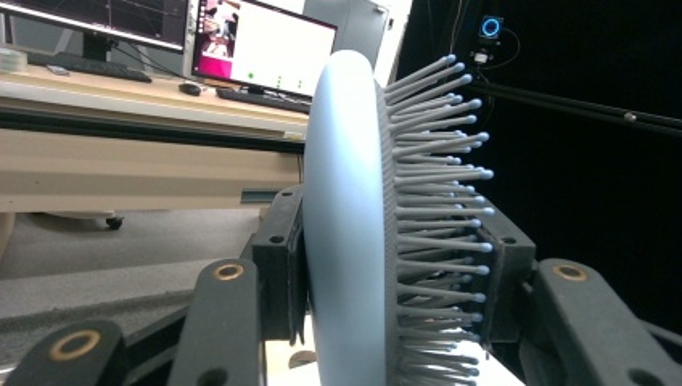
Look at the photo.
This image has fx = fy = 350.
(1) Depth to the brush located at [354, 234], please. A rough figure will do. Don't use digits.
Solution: Seventy-two millimetres
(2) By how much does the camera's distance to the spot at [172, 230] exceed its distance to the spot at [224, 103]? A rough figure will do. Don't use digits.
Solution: Four hundred fifty millimetres
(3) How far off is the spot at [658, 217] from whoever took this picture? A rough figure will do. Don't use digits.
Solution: Eight hundred ninety-nine millimetres
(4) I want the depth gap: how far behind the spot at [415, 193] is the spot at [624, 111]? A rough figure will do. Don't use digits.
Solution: Eight hundred forty-eight millimetres
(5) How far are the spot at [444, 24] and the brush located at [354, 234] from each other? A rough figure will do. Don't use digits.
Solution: One thousand three hundred sixty-three millimetres
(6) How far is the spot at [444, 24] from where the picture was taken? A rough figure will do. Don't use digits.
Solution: One thousand two hundred thirty-six millimetres
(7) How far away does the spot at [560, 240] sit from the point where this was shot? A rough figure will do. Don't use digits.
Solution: One thousand one hundred twenty millimetres
